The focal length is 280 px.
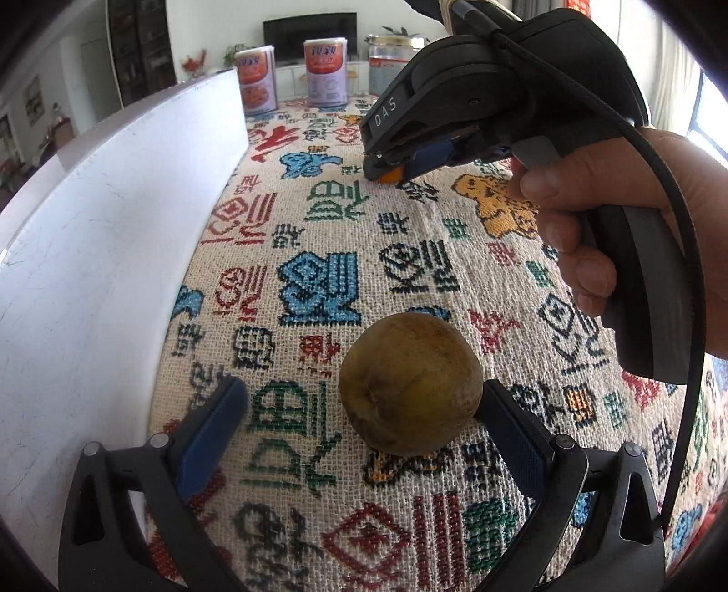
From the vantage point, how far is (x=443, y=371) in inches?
3.05

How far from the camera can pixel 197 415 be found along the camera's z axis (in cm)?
7.6

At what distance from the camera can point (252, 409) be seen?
108mm

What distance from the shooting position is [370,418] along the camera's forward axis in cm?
8.1

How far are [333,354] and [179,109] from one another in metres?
0.190

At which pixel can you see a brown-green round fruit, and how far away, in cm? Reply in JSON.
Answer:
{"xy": [410, 385], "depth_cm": 7.6}

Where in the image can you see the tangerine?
[392, 174]

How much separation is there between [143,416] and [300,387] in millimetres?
83

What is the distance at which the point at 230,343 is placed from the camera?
0.127 meters

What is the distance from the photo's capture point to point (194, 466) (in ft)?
0.202

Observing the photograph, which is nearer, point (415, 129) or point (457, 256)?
point (415, 129)

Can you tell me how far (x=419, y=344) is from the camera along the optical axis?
0.082m

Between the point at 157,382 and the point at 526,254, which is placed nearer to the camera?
the point at 157,382

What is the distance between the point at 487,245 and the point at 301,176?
0.160m

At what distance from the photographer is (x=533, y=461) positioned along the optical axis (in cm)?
6.1

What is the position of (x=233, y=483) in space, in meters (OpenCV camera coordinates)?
(-0.051, 0.074, 0.088)

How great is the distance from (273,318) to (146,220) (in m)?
0.090

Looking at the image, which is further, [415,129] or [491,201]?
[491,201]

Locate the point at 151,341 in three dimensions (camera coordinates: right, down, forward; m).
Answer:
(-0.107, 0.020, 0.114)
